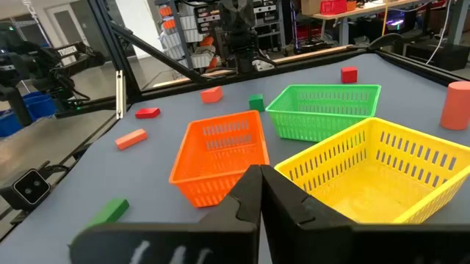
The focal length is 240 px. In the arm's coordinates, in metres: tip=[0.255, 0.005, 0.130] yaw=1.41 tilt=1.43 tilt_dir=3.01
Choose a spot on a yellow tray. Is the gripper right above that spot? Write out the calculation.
Yellow tray: pixel (385, 172)
Going straight down, the gripper lands: below the picture
Offset right in the picture ≈ 0.139 m
Offset up in the picture ≈ 0.133 m
Picture right, in the arm's axes = (cos(yaw), sin(yaw)) = (cos(1.41), sin(1.41)) = (0.160, 0.987)
Picture up, in the arm's axes = (-sin(yaw), cos(yaw)) = (-0.987, 0.160)
Move = offset right × picture right + offset up × picture up = 0.139 × (0.160, 0.987) + 0.133 × (-0.987, 0.160) = (-0.109, 0.158) m
New position = tip + move = (0.255, 0.005) + (-0.109, 0.158) = (0.146, 0.163) m
Distance to move = √((-0.109)² + 0.158²) = 0.192 m
Lined up (within 0.02 m)? 0.192 ≥ 0.02, so no
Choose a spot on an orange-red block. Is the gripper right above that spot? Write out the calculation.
Orange-red block: pixel (137, 136)
Going straight down, the gripper lands: below the picture
Offset right in the picture ≈ -0.247 m
Offset up in the picture ≈ 0.339 m
Picture right, in the arm's axes = (cos(yaw), sin(yaw)) = (cos(1.41), sin(1.41)) = (0.160, 0.987)
Picture up, in the arm's axes = (-sin(yaw), cos(yaw)) = (-0.987, 0.160)
Move = offset right × picture right + offset up × picture up = -0.247 × (0.160, 0.987) + 0.339 × (-0.987, 0.160) = (-0.374, -0.190) m
New position = tip + move = (0.255, 0.005) + (-0.374, -0.190) = (-0.119, -0.185) m
Distance to move = √((-0.374)² + (-0.190)²) = 0.419 m
Lined up (within 0.02 m)? 0.419 ≥ 0.02, so no
